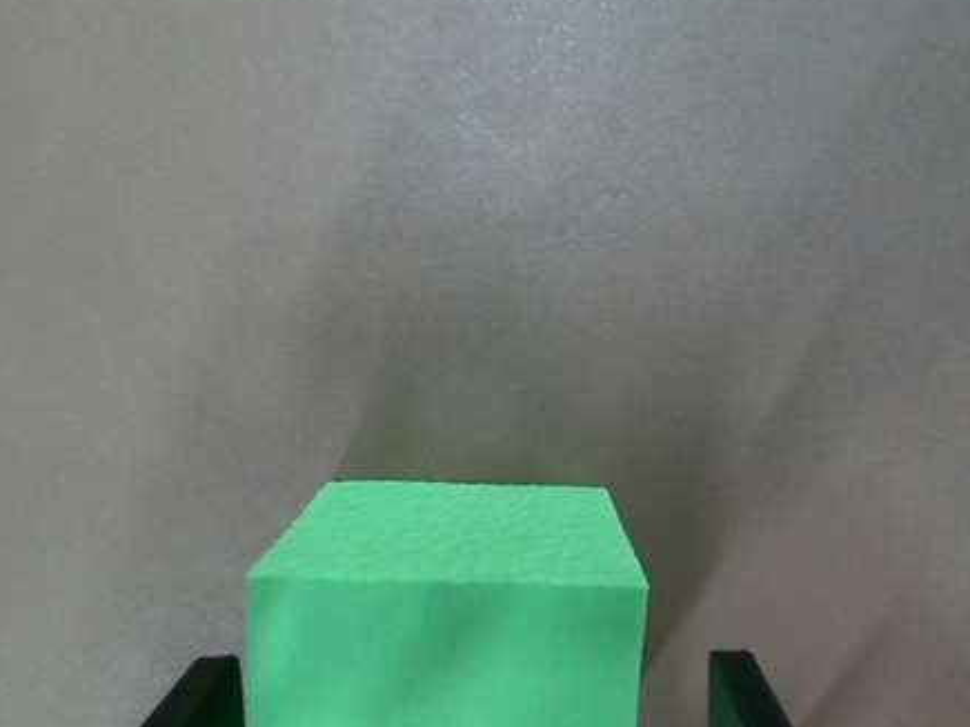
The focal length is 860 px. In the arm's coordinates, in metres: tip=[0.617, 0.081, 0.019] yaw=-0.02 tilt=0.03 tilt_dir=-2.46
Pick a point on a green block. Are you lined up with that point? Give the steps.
Green block: at (446, 636)
Going straight down, the gripper lands at: (475, 674)
Error right in the image ~ -0.002 m
Error up in the image ~ 0.022 m
Image right, in the arm's axes = (cos(yaw), sin(yaw)) = (cos(-0.02), sin(-0.02)) = (1.000, -0.020)
Image up, in the arm's axes = (-sin(yaw), cos(yaw)) = (0.020, 1.000)
Move = error right * image right + error up * image up = -0.002 * (1.000, -0.020) + 0.022 * (0.020, 1.000) = (-0.002, 0.022) m
Target = tip + move = (0.617, 0.081) + (-0.002, 0.022) = (0.615, 0.103) m
Length of the move = sqrt((-0.002)**2 + 0.022**2) = 0.022 m
Lined up (within 0.02 m)? 0.022 >= 0.02, so no
